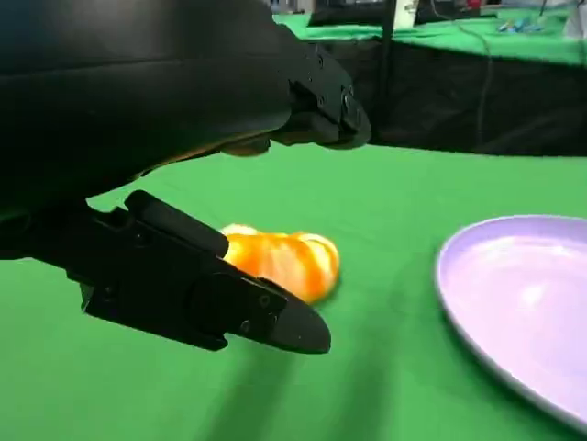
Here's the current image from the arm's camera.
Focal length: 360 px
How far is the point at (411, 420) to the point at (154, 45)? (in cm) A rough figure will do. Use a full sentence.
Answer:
Taking depth into account, the point at (411, 420) and the point at (154, 45) are 20 cm apart.
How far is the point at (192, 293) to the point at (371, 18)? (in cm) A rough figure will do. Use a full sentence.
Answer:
Taking depth into account, the point at (192, 293) and the point at (371, 18) are 106 cm apart.
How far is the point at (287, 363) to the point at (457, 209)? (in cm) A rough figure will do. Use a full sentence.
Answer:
Taking depth into account, the point at (287, 363) and the point at (457, 209) are 24 cm apart.
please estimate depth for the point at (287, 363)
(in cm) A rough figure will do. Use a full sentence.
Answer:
The distance from the camera to the point at (287, 363) is 22 cm.
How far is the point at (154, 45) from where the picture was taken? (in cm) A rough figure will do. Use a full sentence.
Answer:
The camera sees the point at (154, 45) at a depth of 6 cm.
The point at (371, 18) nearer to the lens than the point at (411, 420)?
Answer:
no
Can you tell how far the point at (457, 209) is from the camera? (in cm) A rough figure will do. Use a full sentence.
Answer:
In this image, the depth of the point at (457, 209) is roughly 36 cm.
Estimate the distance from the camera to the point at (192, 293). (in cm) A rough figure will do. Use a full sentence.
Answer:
Measured from the camera, the point at (192, 293) is 9 cm away.
